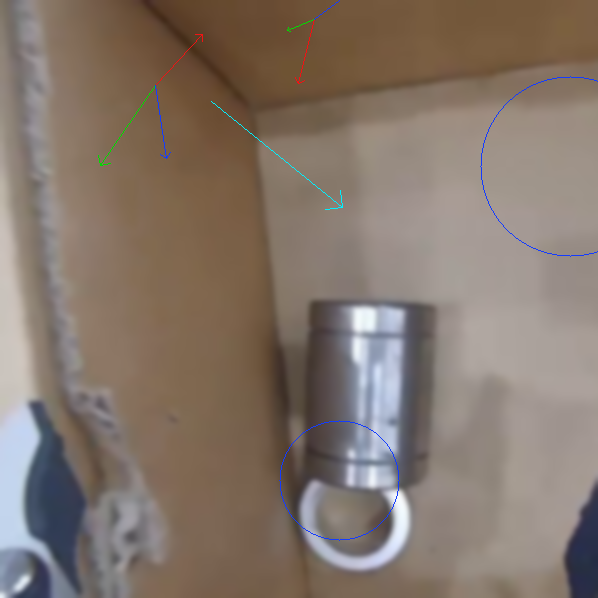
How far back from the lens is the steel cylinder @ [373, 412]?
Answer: 21.4 cm.
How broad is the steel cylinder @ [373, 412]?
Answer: 4.8 cm.
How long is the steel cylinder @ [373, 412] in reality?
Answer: 6.9 cm.
